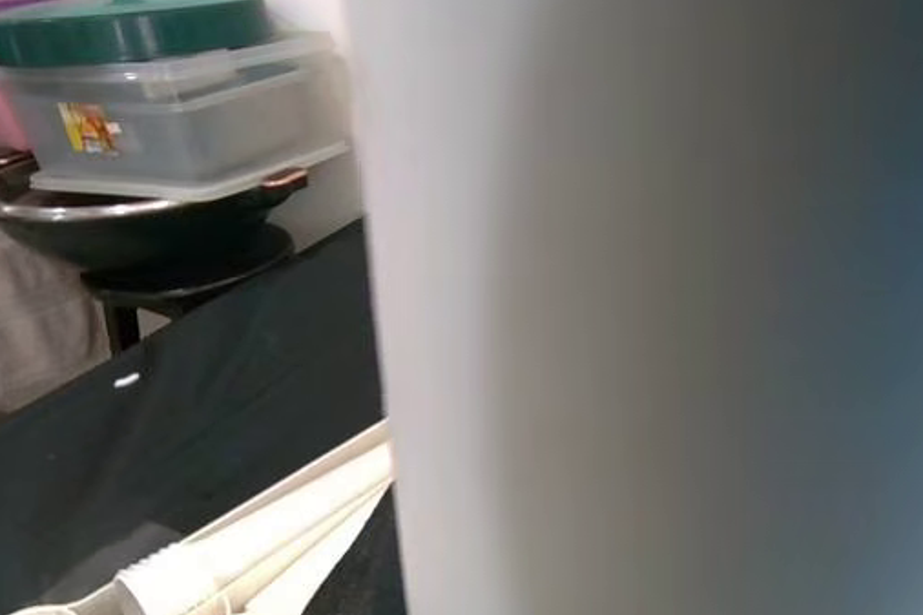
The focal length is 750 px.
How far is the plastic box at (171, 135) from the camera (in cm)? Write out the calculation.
True span ~ 10.9 cm
Opposite edges: (163, 60), (178, 198)
Span in the image = sqrt((178 - 163)**2 + (198 - 60)**2) = 139 px
Distance = focal length * true span / span in the image = 750 * 10.9 / 139 = 58.8 cm
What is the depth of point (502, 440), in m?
0.059
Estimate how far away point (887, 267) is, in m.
0.049
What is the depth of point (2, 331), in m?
0.772
